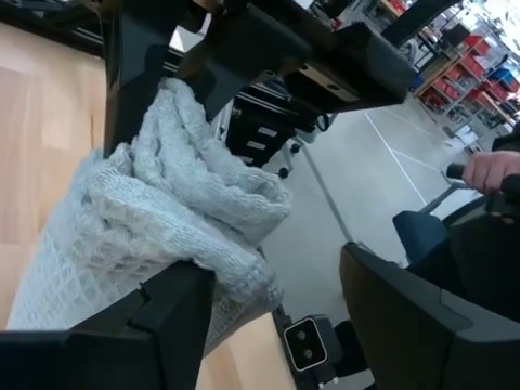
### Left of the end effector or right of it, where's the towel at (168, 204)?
Going by the photo, left.

